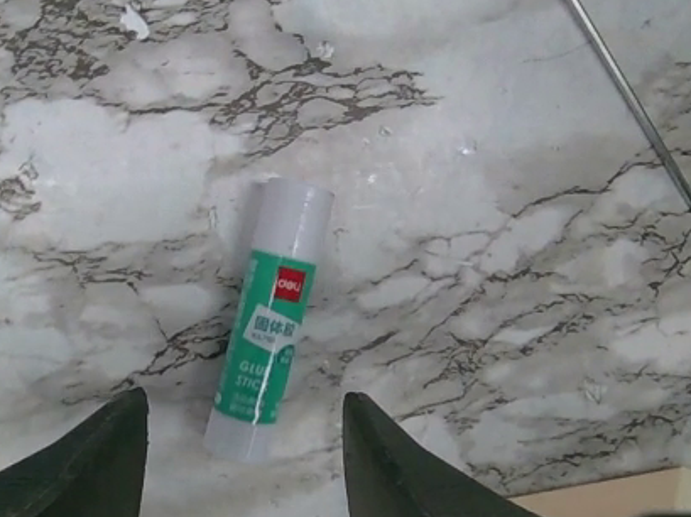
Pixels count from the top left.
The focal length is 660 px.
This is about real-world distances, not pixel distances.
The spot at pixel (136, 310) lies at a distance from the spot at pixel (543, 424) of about 5.7 inches.
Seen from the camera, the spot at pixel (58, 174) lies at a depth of 7.1 inches.
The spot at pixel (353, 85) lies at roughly 8.1 inches from the camera.
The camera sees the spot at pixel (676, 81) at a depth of 9.6 inches.
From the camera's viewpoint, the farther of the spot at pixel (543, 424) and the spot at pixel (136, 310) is the spot at pixel (543, 424).
